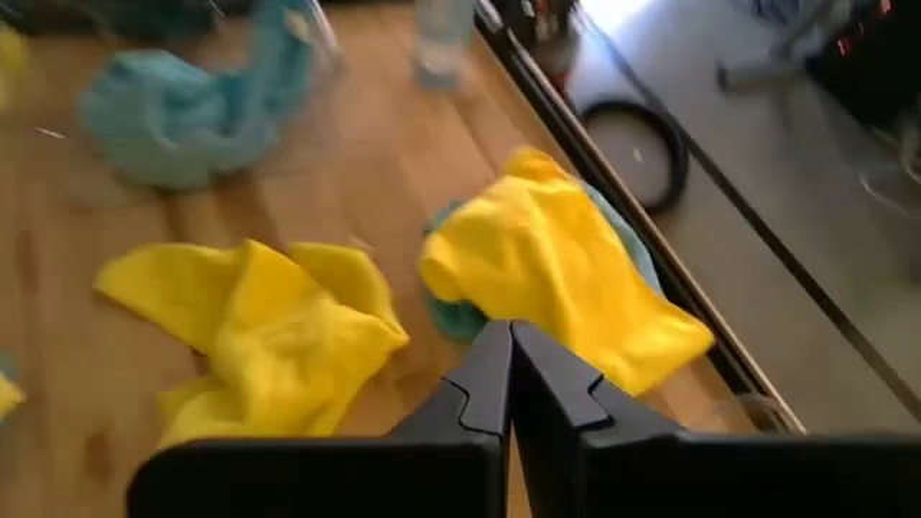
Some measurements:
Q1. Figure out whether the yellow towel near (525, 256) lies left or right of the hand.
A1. right

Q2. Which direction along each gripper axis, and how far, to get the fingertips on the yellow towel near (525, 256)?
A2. 3.1 centimetres to the right / 6.3 centimetres down / 22.8 centimetres forward

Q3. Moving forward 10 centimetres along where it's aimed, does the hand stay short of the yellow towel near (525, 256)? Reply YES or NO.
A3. YES

